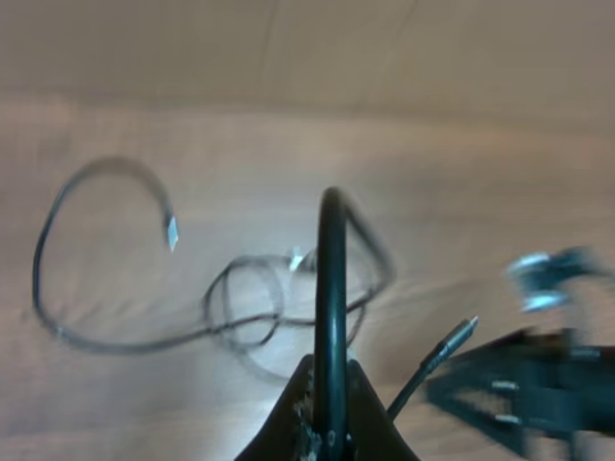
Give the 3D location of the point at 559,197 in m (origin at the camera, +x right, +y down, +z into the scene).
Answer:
(0.402, -0.052, 0.635)

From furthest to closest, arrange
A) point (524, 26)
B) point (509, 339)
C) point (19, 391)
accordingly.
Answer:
1. point (524, 26)
2. point (19, 391)
3. point (509, 339)

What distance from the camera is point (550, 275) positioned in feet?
0.90

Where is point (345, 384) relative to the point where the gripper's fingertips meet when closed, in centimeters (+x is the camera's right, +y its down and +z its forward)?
(0.1, -0.6, -2.0)

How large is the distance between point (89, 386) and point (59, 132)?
11.45 inches

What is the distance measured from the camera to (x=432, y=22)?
0.45 m

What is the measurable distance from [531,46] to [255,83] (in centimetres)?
34.9

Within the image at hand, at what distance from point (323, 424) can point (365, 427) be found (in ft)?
0.03

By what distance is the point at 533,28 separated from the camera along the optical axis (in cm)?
47.0

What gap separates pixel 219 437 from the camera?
0.45 m

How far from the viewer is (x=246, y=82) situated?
0.53 m

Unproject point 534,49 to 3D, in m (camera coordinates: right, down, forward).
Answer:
(0.288, -0.230, 0.504)

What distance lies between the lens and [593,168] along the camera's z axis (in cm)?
67.0

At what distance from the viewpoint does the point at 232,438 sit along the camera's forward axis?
1.465ft

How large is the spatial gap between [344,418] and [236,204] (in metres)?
0.47

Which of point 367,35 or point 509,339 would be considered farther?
point 367,35

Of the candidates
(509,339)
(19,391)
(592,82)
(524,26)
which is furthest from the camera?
(592,82)

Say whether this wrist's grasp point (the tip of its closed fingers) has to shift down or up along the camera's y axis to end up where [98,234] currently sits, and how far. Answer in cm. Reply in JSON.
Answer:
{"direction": "up", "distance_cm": 2.9}

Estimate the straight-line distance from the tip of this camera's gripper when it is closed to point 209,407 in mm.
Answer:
404

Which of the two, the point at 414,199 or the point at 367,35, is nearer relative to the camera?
the point at 367,35

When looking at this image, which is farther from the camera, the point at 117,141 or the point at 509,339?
the point at 117,141

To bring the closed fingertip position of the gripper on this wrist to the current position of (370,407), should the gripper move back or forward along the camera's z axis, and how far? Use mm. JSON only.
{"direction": "back", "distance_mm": 28}

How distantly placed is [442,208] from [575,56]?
0.26m

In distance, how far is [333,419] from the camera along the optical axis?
0.07 meters

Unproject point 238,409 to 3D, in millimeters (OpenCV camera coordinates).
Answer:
(-74, 194, 456)

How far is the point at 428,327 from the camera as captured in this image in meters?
0.53

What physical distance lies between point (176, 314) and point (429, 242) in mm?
336
